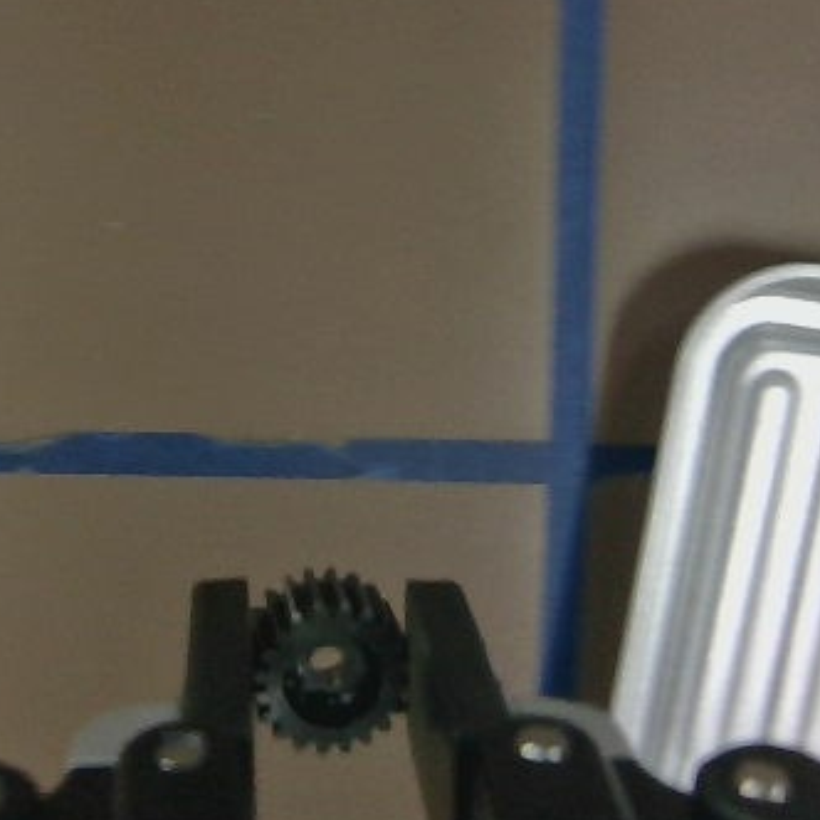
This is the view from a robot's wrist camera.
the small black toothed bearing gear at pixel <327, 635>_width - 2 cm
